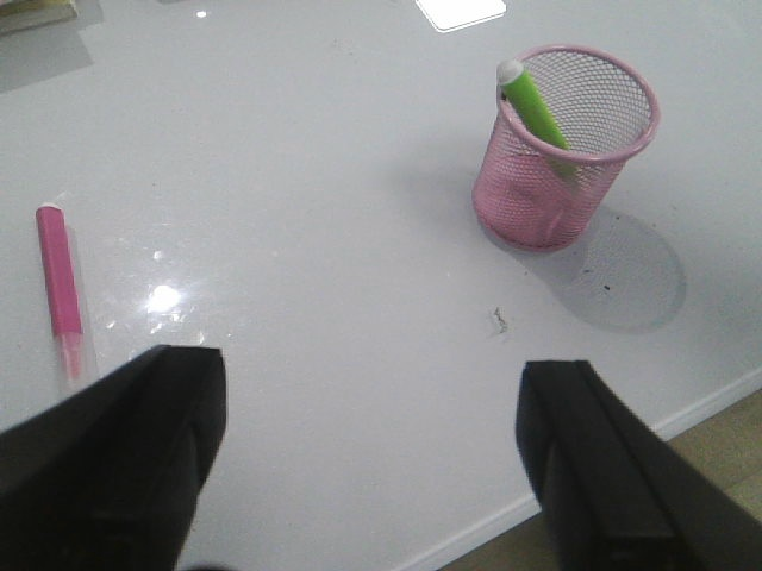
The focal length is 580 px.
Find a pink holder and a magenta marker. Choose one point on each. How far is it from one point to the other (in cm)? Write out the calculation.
Pink holder: at (538, 190), depth ≈ 33.6 cm
Magenta marker: at (54, 240), depth ≈ 36.7 cm
Difference in the image plane ≈ 29.5 cm
Depth difference = 36.7 - 33.6 = 3.1 cm
Straight-line distance = √(difference in the image plane² + depth difference²) = √(29.5² + 3.1²) = 29.7 cm
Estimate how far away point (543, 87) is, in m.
0.359
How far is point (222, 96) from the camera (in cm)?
44.8
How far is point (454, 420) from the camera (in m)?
0.330
